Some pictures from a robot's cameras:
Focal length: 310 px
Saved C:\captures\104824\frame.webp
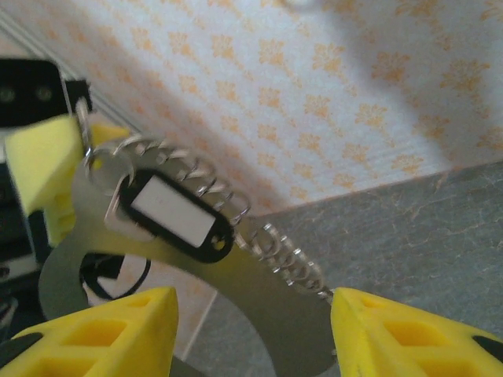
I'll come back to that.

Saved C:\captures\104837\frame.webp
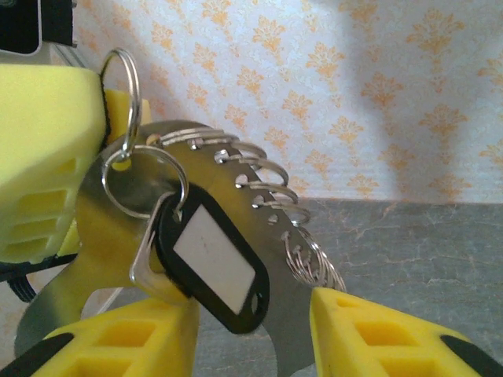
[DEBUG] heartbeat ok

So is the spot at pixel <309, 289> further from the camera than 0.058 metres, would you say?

Yes

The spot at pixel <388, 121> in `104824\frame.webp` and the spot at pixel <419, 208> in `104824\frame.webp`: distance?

0.158 metres

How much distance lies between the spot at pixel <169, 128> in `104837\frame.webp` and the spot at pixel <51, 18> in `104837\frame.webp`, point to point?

0.111 metres

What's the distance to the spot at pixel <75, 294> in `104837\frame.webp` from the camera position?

0.077 metres

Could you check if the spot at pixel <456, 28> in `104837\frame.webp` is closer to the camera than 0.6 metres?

Yes

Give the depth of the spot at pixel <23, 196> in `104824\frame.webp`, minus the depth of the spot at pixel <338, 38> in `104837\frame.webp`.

-0.306 metres

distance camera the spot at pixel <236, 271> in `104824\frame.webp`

0.130 metres

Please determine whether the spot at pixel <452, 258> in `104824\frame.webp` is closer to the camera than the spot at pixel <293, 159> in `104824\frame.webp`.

Yes

